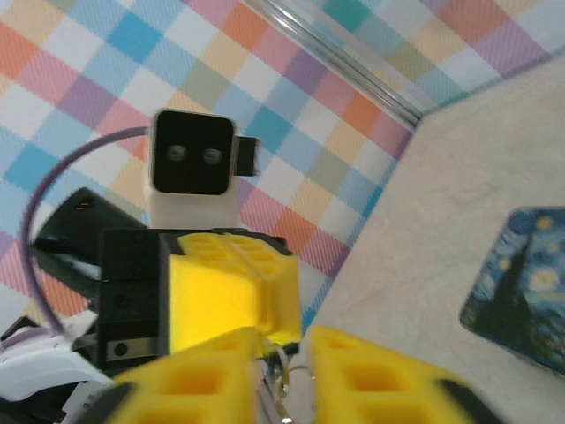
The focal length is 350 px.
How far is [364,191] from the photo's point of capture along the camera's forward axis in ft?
2.85

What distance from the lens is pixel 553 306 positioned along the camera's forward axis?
255mm

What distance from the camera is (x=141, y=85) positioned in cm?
74.6

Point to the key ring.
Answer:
[284, 375]

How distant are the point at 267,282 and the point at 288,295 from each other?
1.4 centimetres

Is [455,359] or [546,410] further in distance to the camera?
[455,359]

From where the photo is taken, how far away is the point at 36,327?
1.327 ft

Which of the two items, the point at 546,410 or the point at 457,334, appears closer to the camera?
the point at 546,410

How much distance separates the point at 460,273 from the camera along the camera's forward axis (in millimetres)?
455

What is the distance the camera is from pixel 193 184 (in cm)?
18.3

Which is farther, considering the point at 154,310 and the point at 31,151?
the point at 31,151

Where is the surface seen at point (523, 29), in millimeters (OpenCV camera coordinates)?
(393, -294, 550)

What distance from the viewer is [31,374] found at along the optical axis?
337 mm

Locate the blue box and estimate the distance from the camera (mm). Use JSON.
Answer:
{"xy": [521, 283], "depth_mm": 288}

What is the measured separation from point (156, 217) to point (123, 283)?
41 mm

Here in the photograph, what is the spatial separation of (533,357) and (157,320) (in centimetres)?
26.2

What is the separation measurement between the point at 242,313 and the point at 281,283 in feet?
0.05

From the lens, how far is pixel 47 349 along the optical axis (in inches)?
12.34

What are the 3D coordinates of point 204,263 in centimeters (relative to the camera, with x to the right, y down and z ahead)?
(-2.5, 1.7, 11.7)
